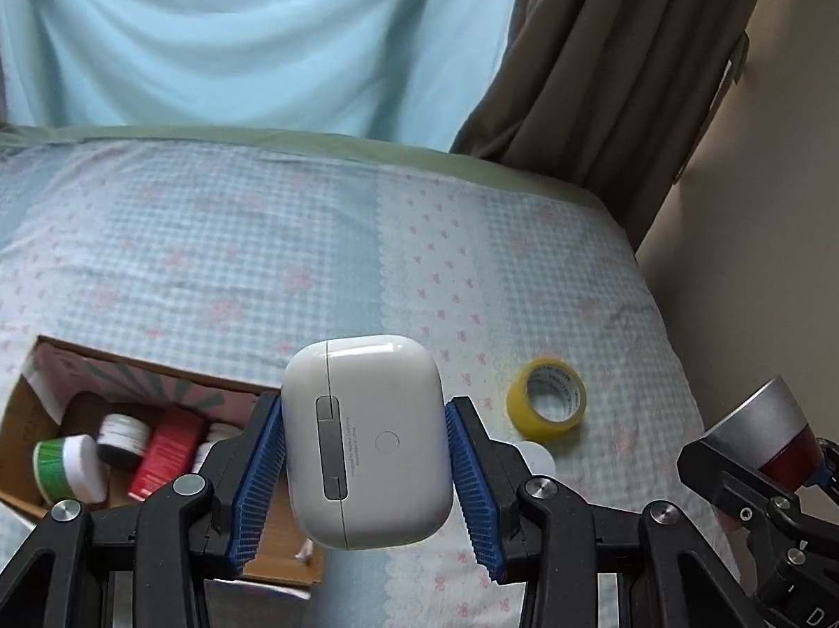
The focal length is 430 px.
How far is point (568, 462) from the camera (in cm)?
44.7
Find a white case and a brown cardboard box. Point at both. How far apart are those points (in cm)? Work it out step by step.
White case: pixel (384, 435), depth ~ 10.0 cm
Brown cardboard box: pixel (58, 369), depth ~ 36.2 cm
Offset across the image ~ 33.4 cm
Depth offset = 36.2 - 10.0 = 26.2 cm
Distance = sqrt(offset across the image**2 + depth offset**2) = sqrt(33.4**2 + 26.2**2) = 42.4 cm
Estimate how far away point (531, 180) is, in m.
0.790
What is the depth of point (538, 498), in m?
0.069
